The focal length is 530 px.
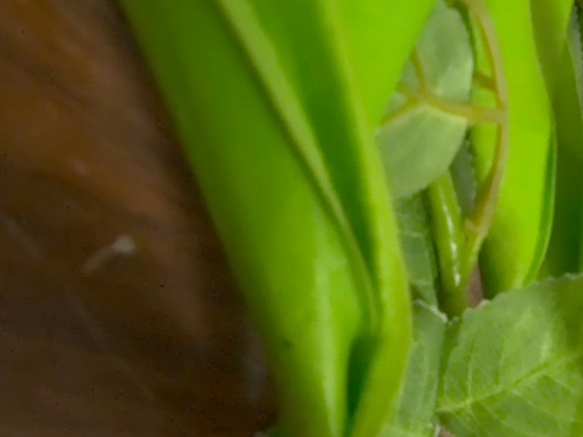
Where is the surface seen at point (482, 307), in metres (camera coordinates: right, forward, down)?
(0.032, 0.085, 0.014)

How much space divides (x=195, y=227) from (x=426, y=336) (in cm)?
3.9

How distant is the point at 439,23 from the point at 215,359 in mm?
54

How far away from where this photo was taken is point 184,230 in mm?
68

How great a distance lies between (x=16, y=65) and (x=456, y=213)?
62 mm

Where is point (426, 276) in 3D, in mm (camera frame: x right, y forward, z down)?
(24, 90, 9)

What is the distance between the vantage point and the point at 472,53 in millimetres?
85

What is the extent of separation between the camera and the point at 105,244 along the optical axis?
6.1 centimetres

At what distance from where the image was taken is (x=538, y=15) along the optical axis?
4.41 inches

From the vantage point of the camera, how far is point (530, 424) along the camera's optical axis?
81mm

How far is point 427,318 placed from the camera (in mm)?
83

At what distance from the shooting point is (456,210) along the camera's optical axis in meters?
0.091

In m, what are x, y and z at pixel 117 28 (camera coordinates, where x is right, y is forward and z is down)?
(-0.016, 0.064, -0.017)

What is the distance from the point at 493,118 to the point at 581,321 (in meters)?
0.035

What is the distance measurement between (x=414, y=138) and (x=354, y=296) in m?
0.027

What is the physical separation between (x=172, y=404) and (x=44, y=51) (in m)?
0.035

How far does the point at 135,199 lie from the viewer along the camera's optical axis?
6.4 centimetres

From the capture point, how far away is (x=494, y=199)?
0.092 metres
